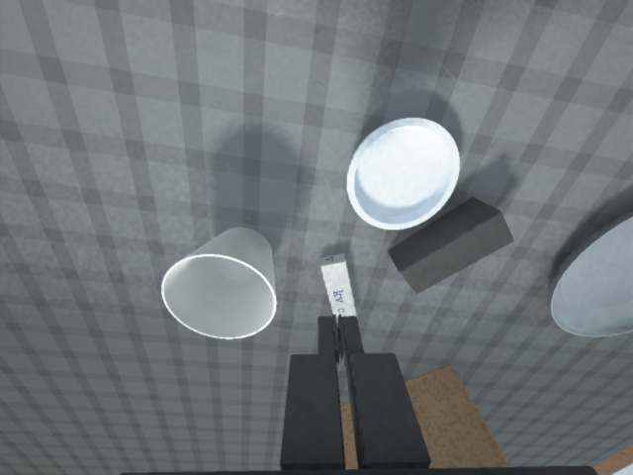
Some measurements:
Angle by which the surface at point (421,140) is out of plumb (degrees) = 89
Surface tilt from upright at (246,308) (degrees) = 11
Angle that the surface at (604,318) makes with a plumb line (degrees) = 64
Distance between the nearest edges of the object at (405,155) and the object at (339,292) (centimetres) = 3.5
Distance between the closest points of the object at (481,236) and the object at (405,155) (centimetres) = 1.3
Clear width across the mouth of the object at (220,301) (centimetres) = 6.5
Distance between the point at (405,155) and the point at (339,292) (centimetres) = 11.6
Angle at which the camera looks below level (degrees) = 62
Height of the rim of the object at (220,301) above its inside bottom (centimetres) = 4.7
